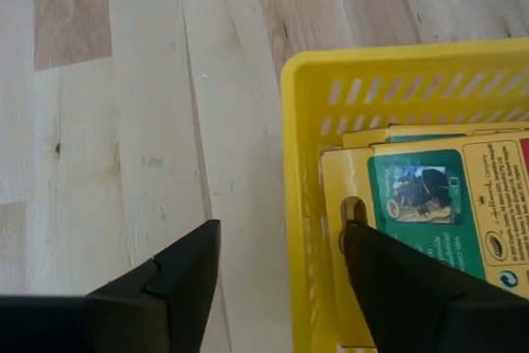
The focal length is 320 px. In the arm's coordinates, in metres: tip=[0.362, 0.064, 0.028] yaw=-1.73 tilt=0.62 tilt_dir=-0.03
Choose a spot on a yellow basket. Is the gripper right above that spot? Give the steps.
Yellow basket: pixel (303, 176)
Going straight down, the gripper lands at: (282, 231)
Gap right in the image ≈ 0.007 m
Gap up in the image ≈ 0.016 m
Image right, in the arm's axes = (cos(yaw), sin(yaw)) = (cos(-1.73), sin(-1.73)) = (-0.159, -0.987)
Image up, in the arm's axes = (-sin(yaw), cos(yaw)) = (0.987, -0.159)
Move = gap right × image right + gap up × image up = 0.007 × (-0.159, -0.987) + 0.016 × (0.987, -0.159) = (0.015, -0.009) m
New position = tip + move = (0.362, 0.064) + (0.015, -0.009) = (0.377, 0.055) m
Distance to move = √(0.015² + (-0.009)²) = 0.017 m
Lined up (within 0.02 m)? 0.017 < 0.02, so yes
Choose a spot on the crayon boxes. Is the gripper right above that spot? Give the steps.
Crayon boxes: pixel (448, 205)
Going straight down, the gripper lands at: (282, 231)
Gap right in the image ≈ 0.059 m
Gap up in the image ≈ 0.009 m
Image right, in the arm's axes = (cos(yaw), sin(yaw)) = (cos(-1.73), sin(-1.73)) = (-0.159, -0.987)
Image up, in the arm's axes = (-sin(yaw), cos(yaw)) = (0.987, -0.159)
Move = gap right × image right + gap up × image up = 0.059 × (-0.159, -0.987) + 0.009 × (0.987, -0.159) = (0.000, -0.060) m
New position = tip + move = (0.362, 0.064) + (0.000, -0.060) = (0.362, 0.004) m
Distance to move = √(0.000² + (-0.060)²) = 0.060 m
Lined up (within 0.02 m)? 0.060 ≥ 0.02, so no
